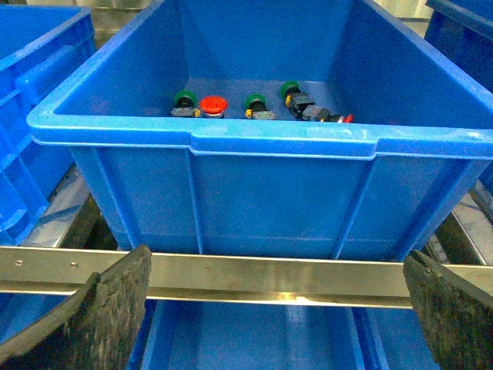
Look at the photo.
Q: From this vantage point, how far off is the red button @ (214, 104)?
A: Close to 50.5 cm.
Q: Tool tip moves 6.2 cm along its heading. Still short of the blue box @ (286, 186) afterwards? Answer yes or no.
A: yes
Q: am I lined up on the blue box @ (286, 186) to within 3.2 cm
Answer yes or no.
A: no
Q: sideways move needed to align with the red button @ (214, 104)?
A: For the red button @ (214, 104): 6.0 cm left.
